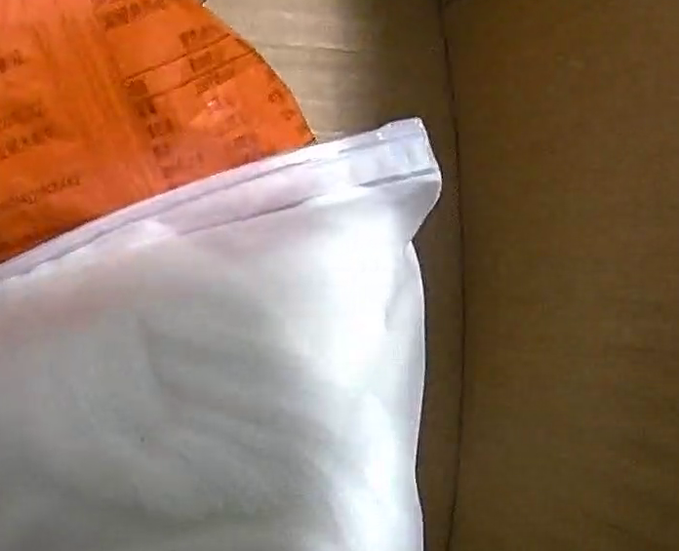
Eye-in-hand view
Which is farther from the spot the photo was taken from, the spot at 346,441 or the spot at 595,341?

The spot at 595,341.

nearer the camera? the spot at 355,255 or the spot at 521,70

The spot at 355,255.

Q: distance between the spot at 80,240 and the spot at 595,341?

9.4cm.

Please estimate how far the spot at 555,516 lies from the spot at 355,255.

7.4cm.

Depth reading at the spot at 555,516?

11.6cm.

